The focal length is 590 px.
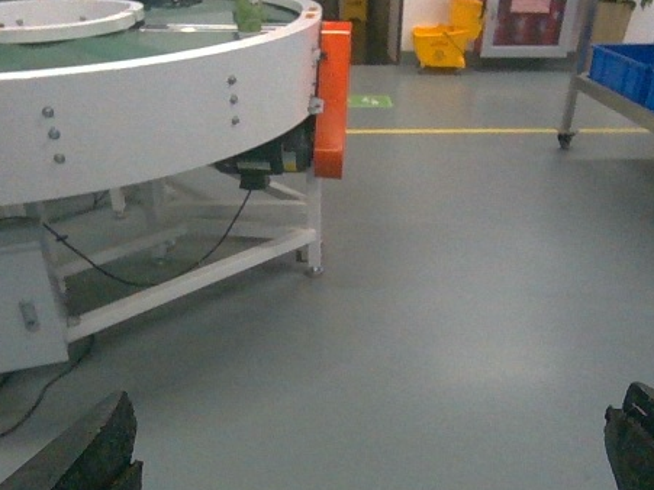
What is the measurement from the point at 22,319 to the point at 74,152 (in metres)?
0.438

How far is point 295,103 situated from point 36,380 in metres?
1.024

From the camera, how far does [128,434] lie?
10.0 cm

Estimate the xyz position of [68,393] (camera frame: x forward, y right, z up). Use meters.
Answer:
(1.544, -0.686, -0.397)

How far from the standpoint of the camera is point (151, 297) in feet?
5.363

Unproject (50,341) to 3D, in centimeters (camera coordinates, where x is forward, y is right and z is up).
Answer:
(136.8, -65.0, -22.8)

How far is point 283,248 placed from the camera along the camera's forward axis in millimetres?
1910

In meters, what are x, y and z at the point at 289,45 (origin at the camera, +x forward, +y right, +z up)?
(1.449, -0.092, 0.486)

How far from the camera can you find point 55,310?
133.9 centimetres

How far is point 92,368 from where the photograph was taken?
162.8 centimetres

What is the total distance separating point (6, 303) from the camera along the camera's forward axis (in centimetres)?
128.4

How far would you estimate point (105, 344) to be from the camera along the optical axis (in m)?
1.729

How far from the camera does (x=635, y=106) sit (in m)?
2.513

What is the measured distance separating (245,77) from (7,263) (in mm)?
652

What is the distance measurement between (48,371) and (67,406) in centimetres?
16.7

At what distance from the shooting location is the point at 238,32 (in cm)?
162.8
